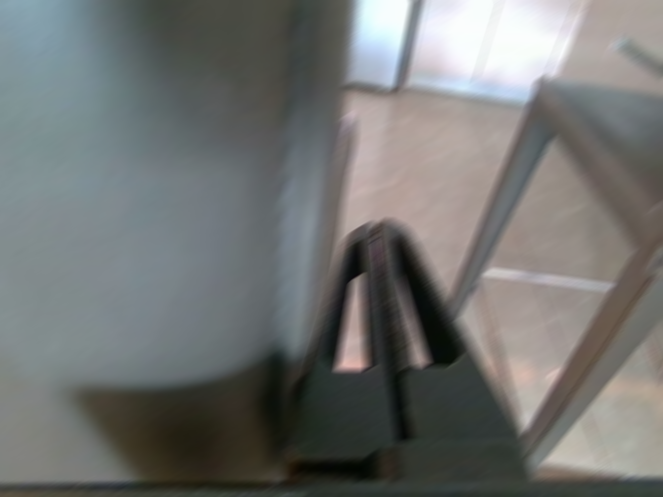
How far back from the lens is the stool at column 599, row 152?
0.50 m.

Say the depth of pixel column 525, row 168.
0.73 m.

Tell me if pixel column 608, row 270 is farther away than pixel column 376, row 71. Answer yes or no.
No.

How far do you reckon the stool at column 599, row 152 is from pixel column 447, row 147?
1.34 m.

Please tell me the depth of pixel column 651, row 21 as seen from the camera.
1.50 m.

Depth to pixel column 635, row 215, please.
0.43 m.

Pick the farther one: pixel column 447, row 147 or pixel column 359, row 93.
Pixel column 359, row 93.

